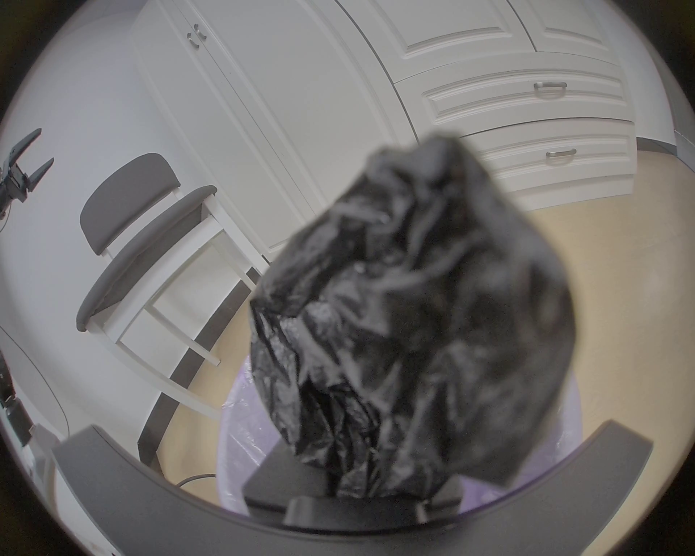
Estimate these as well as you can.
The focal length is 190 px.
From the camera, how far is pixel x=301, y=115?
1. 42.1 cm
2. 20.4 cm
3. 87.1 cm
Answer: 1
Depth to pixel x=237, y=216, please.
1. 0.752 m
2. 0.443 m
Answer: 1
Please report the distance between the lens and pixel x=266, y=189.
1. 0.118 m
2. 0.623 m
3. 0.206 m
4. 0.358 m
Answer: 2
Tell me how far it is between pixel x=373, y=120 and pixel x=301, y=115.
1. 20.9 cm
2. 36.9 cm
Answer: 1
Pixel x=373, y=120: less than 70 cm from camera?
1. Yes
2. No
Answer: 1
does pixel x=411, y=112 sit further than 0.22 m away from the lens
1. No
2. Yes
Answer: 2
